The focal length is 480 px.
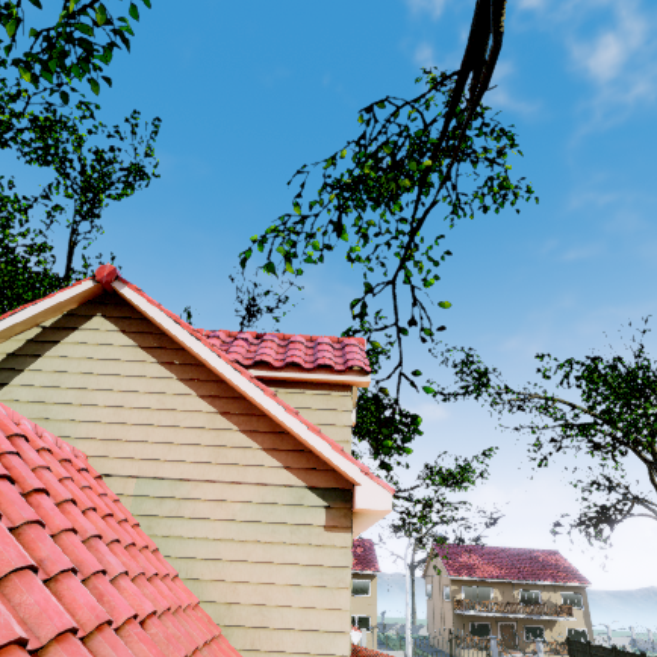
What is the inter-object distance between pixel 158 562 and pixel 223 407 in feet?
7.62

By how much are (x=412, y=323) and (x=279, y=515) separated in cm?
562

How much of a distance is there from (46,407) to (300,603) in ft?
14.9

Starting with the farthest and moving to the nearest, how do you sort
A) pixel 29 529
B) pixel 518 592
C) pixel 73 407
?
pixel 518 592
pixel 73 407
pixel 29 529

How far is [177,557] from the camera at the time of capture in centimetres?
603

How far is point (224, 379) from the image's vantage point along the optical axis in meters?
7.18

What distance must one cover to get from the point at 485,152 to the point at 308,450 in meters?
12.5

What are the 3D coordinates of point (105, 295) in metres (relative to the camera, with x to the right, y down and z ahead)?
(-3.66, -0.49, 7.81)

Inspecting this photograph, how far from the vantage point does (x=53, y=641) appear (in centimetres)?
225

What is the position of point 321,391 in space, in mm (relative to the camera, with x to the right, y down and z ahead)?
(-124, 1053, 7740)

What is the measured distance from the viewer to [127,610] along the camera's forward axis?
3.31m

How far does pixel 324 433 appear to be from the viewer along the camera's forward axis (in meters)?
7.41

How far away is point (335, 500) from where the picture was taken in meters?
6.50

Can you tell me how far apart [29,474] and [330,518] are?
388 cm

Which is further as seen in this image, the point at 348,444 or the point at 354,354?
the point at 354,354

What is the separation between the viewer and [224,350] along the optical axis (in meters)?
8.33

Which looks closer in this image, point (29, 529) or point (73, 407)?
point (29, 529)

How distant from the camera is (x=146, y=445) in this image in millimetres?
6690

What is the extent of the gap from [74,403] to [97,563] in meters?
4.03

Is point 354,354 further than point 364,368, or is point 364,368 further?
point 354,354

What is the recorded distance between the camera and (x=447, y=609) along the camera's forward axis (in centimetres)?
4582

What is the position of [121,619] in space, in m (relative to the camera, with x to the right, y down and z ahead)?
(-1.46, 2.07, 3.20)

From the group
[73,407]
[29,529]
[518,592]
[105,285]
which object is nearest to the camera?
[29,529]
